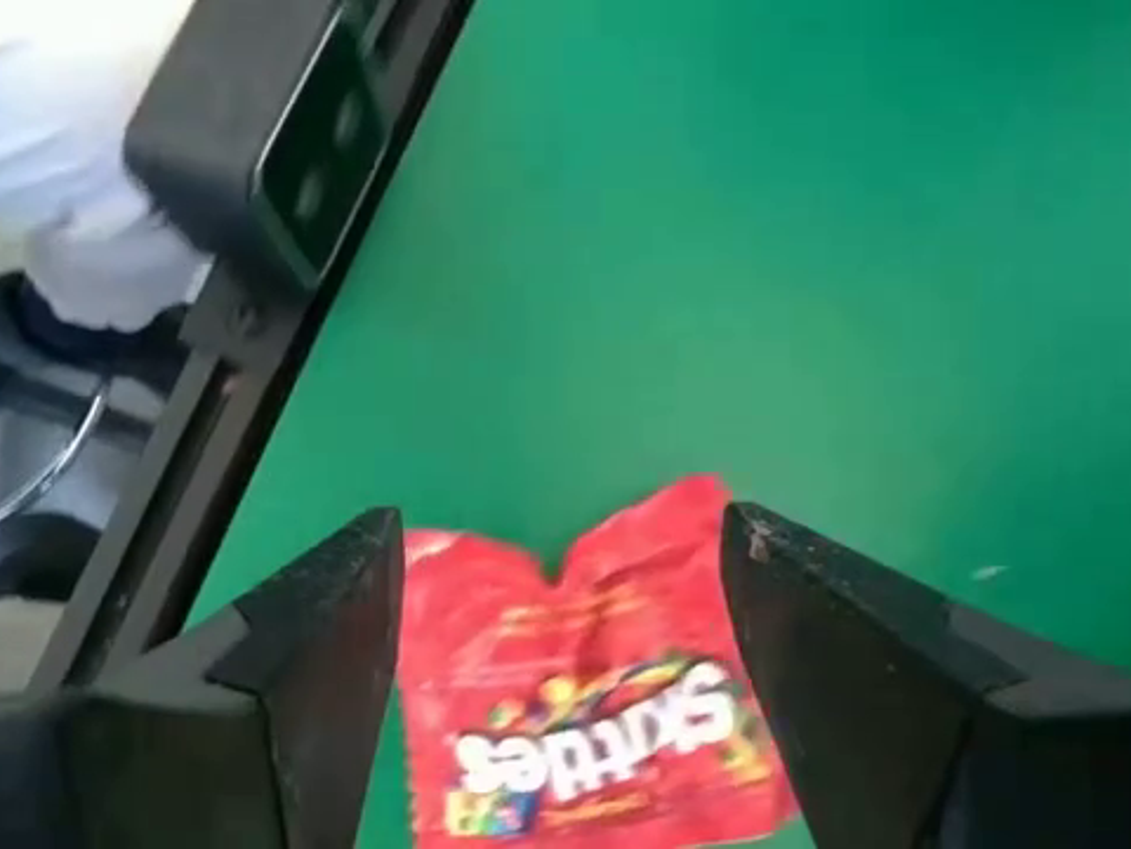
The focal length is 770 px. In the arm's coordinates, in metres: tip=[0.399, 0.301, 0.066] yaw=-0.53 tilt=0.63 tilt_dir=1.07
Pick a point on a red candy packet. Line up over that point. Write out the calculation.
Red candy packet: at (594, 696)
Going straight down, the gripper lands at: (542, 575)
Gap right in the picture ~ 0.010 m
Gap up in the picture ~ -0.023 m
Picture right, in the arm's axes = (cos(yaw), sin(yaw)) = (cos(-0.53), sin(-0.53)) = (0.863, -0.506)
Picture up, in the arm's axes = (-sin(yaw), cos(yaw)) = (0.506, 0.863)
Move = gap right * picture right + gap up * picture up = 0.010 * (0.863, -0.506) + (-0.023) * (0.506, 0.863) = (-0.003, -0.025) m
New position = tip + move = (0.399, 0.301) + (-0.003, -0.025) = (0.396, 0.276) m
Length of the move = sqrt((-0.003)**2 + (-0.025)**2) = 0.025 m
Lined up before moving (within 0.02 m)? 0.025 >= 0.02, so no
